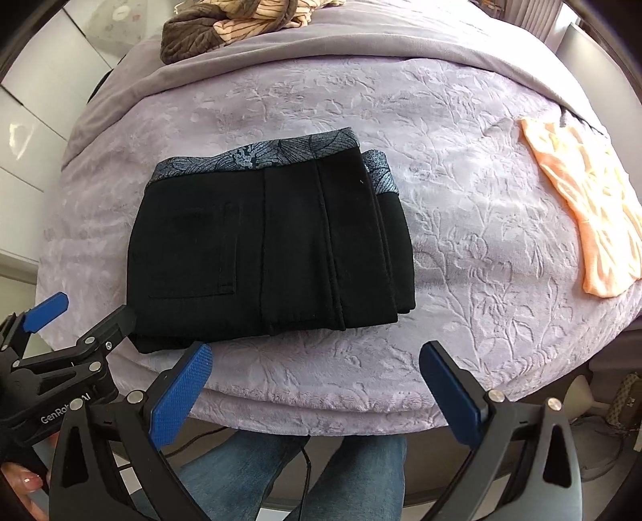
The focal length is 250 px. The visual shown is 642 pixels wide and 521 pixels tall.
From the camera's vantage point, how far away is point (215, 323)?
19.2 cm

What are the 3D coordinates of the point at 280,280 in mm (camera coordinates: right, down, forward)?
(-28, 5, 192)

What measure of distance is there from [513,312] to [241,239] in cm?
30.4

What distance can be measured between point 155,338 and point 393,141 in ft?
1.189

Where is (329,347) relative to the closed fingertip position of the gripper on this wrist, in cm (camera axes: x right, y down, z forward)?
(1.2, 3.3, 9.6)

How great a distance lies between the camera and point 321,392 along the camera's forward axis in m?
0.204

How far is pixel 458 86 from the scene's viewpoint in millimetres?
274

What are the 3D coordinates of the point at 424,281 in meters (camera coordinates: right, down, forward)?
(0.110, 0.008, 0.232)

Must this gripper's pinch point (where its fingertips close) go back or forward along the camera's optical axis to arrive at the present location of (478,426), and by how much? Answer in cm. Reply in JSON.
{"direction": "back", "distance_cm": 7.5}

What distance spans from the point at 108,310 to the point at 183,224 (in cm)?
20.2

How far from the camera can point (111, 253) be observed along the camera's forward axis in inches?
11.12

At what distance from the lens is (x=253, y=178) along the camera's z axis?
0.757 ft

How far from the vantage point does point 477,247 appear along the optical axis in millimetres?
229

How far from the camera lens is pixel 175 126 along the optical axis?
318mm

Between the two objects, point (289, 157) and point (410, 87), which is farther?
point (410, 87)

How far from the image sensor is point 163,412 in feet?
0.209

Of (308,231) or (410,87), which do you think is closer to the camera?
(308,231)

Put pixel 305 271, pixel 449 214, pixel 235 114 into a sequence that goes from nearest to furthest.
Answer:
pixel 305 271 < pixel 449 214 < pixel 235 114

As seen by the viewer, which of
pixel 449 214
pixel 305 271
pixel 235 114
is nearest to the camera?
pixel 305 271

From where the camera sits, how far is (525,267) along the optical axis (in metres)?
0.216

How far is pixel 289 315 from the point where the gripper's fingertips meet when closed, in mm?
57

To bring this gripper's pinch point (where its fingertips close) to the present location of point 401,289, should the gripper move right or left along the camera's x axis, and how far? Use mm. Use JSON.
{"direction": "right", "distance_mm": 71}

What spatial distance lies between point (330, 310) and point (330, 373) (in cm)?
7.7

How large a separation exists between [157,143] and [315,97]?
0.900 feet

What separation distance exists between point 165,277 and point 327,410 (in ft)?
0.654

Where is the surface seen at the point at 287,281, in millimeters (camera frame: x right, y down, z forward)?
(-22, 6, 191)
